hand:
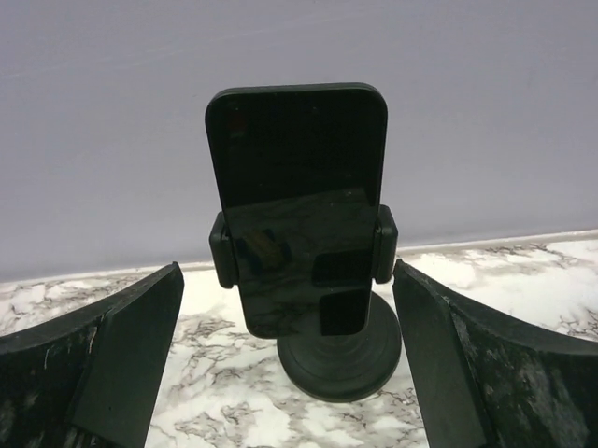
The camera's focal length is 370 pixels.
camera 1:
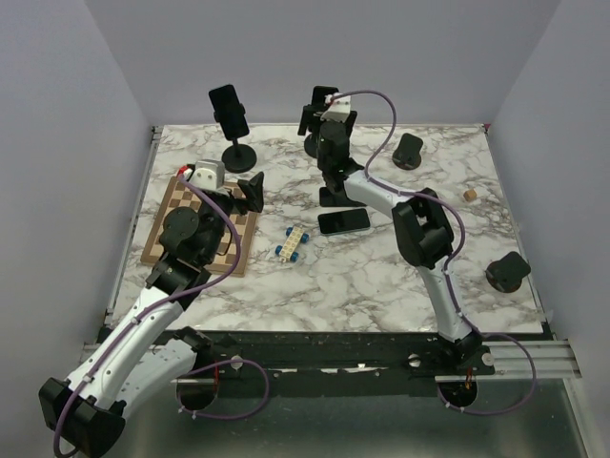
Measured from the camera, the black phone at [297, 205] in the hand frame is 6.4 in away.
